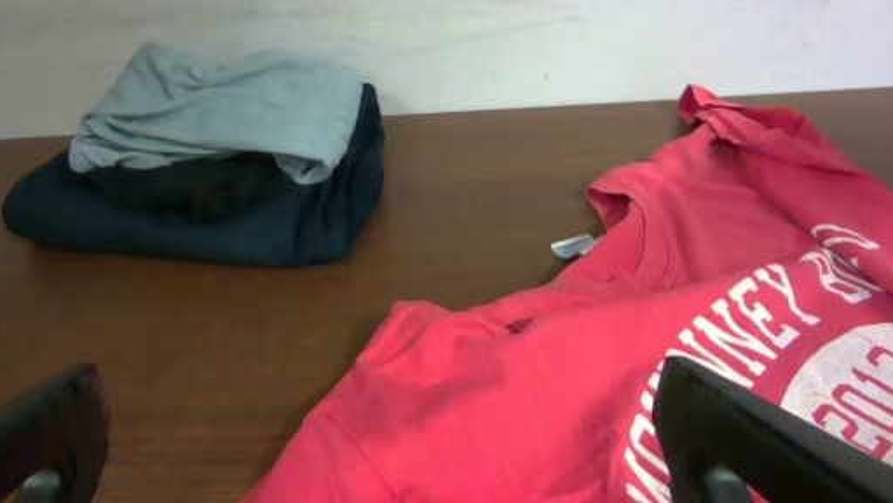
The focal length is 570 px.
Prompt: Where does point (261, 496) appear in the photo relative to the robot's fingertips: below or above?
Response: below

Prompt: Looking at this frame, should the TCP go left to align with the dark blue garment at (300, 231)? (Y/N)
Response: Y

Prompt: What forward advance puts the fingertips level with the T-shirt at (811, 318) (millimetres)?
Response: 177 millimetres

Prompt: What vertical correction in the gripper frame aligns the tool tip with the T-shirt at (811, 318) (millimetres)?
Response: 129 millimetres down

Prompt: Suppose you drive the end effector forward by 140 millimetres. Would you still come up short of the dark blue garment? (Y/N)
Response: Y

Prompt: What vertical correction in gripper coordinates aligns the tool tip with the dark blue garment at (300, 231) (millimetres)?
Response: 129 millimetres down

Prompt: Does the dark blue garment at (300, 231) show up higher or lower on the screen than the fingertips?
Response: higher

